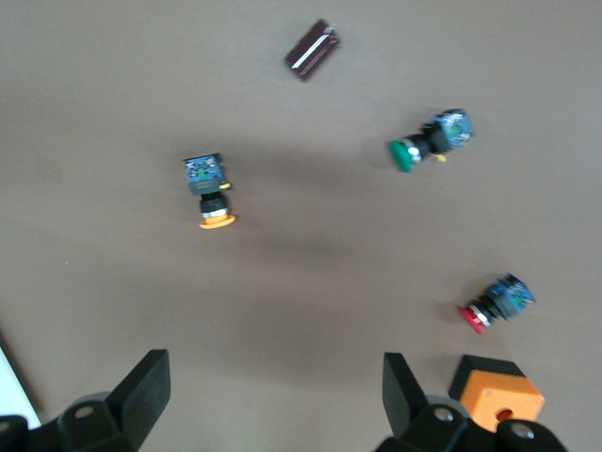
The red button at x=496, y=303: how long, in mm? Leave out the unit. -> 80
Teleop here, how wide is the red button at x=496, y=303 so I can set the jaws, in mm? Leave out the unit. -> 42
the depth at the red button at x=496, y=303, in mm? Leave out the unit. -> 438
